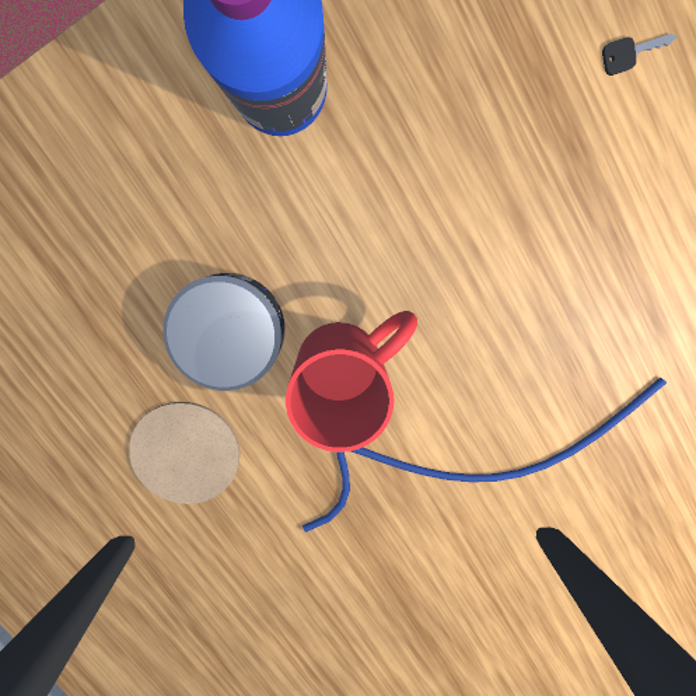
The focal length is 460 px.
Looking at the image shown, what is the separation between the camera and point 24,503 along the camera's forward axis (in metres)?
0.39

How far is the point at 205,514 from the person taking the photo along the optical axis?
0.40m

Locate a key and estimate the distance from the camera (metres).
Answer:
(628, 52), 0.318 metres

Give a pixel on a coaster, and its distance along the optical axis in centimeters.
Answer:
[184, 453], 37.9 centimeters

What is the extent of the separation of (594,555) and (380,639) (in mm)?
210

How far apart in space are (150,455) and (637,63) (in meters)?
0.47

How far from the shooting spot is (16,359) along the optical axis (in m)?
0.36

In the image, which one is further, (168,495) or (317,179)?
(168,495)

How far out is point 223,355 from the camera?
0.33m

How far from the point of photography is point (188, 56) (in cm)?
31.3

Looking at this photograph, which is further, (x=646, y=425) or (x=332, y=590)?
(x=332, y=590)

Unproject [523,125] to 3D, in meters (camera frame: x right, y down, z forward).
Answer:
(0.126, -0.161, 0.330)

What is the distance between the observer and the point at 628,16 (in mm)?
315

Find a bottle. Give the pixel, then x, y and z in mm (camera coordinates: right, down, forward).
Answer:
(259, 34), at (-39, -140, 201)

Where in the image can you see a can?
[224, 331]

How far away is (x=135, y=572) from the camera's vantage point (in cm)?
41.0

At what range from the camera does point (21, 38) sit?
2.949 feet

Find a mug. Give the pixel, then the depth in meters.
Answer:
(345, 384), 0.369 meters

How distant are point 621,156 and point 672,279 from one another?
10.4cm

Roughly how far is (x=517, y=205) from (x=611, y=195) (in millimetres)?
70

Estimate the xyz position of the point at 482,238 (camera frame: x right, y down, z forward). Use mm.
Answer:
(102, -83, 348)

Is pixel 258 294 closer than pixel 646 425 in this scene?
Yes
